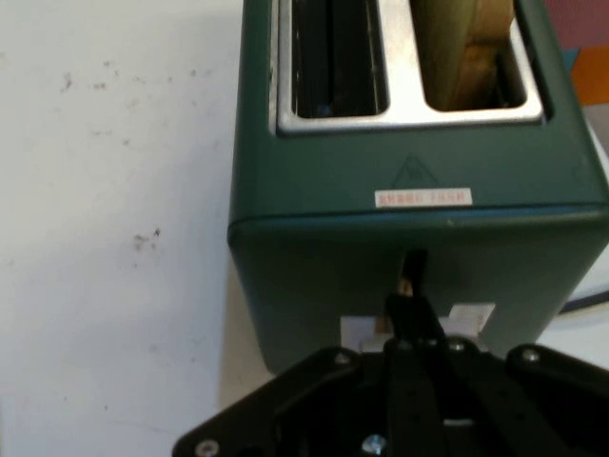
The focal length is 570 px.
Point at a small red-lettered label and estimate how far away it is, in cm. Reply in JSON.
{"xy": [423, 199], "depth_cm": 18.3}
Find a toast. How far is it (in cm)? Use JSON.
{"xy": [471, 49], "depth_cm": 21.8}
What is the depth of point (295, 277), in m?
0.20
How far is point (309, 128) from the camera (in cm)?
20.1
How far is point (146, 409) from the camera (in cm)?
30.7
